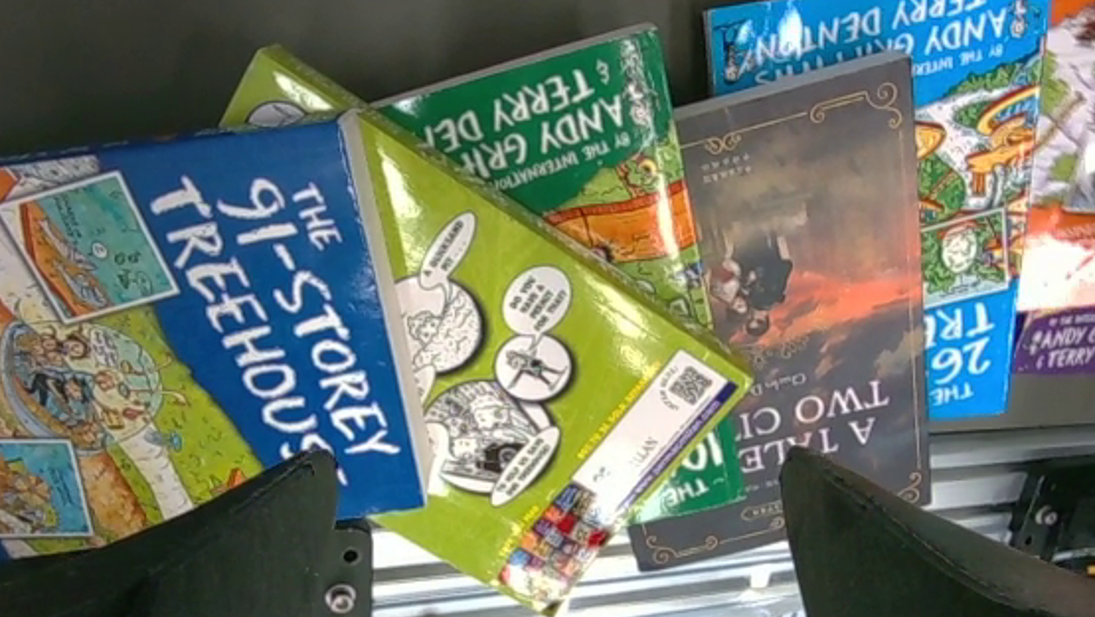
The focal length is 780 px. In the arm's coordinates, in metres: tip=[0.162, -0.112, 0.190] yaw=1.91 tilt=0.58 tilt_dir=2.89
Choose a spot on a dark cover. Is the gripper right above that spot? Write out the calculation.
Dark cover: pixel (799, 163)
Going straight down, the gripper lands at: (434, 288)
Gap right in the image ≈ 0.140 m
Gap up in the image ≈ 0.032 m
Image right, in the arm's axes = (cos(yaw), sin(yaw)) = (cos(1.91), sin(1.91)) = (-0.333, 0.943)
Image up, in the arm's axes = (-sin(yaw), cos(yaw)) = (-0.943, -0.333)
Move = gap right · image right + gap up · image up = 0.140 · (-0.333, 0.943) + 0.032 · (-0.943, -0.333) = (-0.077, 0.121) m
New position = tip + move = (0.162, -0.112) + (-0.077, 0.121) = (0.085, 0.009) m
Distance to move = √((-0.077)² + 0.121²) = 0.143 m
Lined up (within 0.02 m)? 0.143 ≥ 0.02, so no
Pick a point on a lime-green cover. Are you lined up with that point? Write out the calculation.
Lime-green cover: pixel (570, 390)
Going straight down, the gripper lands at: (434, 288)
Gap right in the image ≈ 0.044 m
Gap up in the image ≈ -0.040 m
Image right, in the arm's axes = (cos(yaw), sin(yaw)) = (cos(1.91), sin(1.91)) = (-0.333, 0.943)
Image up, in the arm's axes = (-sin(yaw), cos(yaw)) = (-0.943, -0.333)
Move = gap right · image right + gap up · image up = 0.044 · (-0.333, 0.943) + (-0.040) · (-0.943, -0.333) = (0.023, 0.055) m
New position = tip + move = (0.162, -0.112) + (0.023, 0.055) = (0.185, -0.057) m
Distance to move = √(0.023² + 0.055²) = 0.060 m
Lined up (within 0.02 m)? 0.060 ≥ 0.02, so no
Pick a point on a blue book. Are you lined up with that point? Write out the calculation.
Blue book: pixel (969, 24)
Going straight down, the gripper lands at: (434, 288)
Gap right in the image ≈ 0.210 m
Gap up in the image ≈ 0.080 m
Image right, in the arm's axes = (cos(yaw), sin(yaw)) = (cos(1.91), sin(1.91)) = (-0.333, 0.943)
Image up, in the arm's axes = (-sin(yaw), cos(yaw)) = (-0.943, -0.333)
Move = gap right · image right + gap up · image up = 0.210 · (-0.333, 0.943) + 0.080 · (-0.943, -0.333) = (-0.145, 0.171) m
New position = tip + move = (0.162, -0.112) + (-0.145, 0.171) = (0.017, 0.059) m
Distance to move = √((-0.145)² + 0.171²) = 0.224 m
Lined up (within 0.02 m)? 0.224 ≥ 0.02, so no
